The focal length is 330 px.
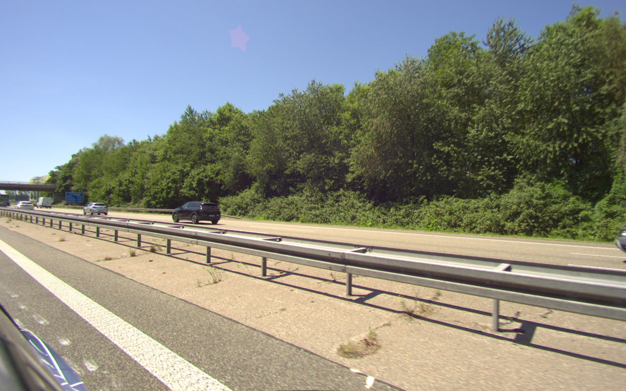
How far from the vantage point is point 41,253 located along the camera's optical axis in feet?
29.7

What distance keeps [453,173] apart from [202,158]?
40980 mm

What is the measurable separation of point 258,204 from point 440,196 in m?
23.1

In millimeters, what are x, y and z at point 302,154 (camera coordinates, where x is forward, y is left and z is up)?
(39892, 686, 4768)

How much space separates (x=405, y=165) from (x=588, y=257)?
66.6 ft

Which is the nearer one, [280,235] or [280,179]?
[280,235]

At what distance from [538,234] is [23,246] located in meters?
26.7

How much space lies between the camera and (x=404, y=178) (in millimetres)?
31232

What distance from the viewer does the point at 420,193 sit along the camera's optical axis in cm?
2979

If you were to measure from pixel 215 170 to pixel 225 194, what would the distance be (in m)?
3.83

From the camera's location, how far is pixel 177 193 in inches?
2094

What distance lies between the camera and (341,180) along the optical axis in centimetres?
3769

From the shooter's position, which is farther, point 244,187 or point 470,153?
point 244,187

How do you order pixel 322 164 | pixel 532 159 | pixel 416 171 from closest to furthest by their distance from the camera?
pixel 532 159, pixel 416 171, pixel 322 164

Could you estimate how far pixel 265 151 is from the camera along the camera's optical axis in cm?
4366

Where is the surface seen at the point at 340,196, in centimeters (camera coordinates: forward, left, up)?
(3584, -356, -23)

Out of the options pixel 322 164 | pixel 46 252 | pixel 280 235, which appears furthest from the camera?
pixel 322 164

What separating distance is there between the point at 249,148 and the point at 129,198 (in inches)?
1333

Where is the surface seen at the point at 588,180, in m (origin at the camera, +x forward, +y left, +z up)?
(21.25, -18.35, 0.91)

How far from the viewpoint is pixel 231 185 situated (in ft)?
156

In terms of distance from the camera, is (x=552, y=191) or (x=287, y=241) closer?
(x=287, y=241)

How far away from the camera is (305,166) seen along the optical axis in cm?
3815

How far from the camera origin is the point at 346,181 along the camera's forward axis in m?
35.9
